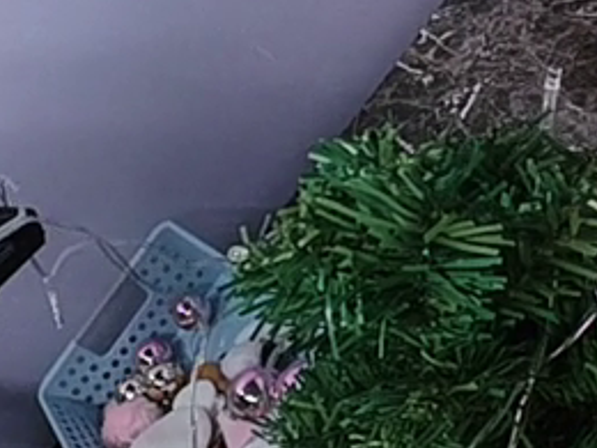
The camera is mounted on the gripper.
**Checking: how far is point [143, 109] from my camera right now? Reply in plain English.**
The camera sees point [143, 109] at a depth of 28.1 inches.

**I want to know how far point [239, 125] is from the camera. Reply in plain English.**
Measured from the camera, point [239, 125] is 30.2 inches away.

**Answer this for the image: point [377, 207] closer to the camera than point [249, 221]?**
Yes

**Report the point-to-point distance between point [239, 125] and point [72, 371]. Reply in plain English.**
Straight-line distance, point [239, 125] to point [72, 371]: 11.3 inches.

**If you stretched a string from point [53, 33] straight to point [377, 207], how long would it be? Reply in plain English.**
The vector from point [53, 33] to point [377, 207] has a length of 21.4 inches.

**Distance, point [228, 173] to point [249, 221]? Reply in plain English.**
Measured in 3D, the distance from point [228, 173] to point [249, 221] is 2.3 inches.

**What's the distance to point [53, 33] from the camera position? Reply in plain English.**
The distance from the camera to point [53, 33] is 25.7 inches.

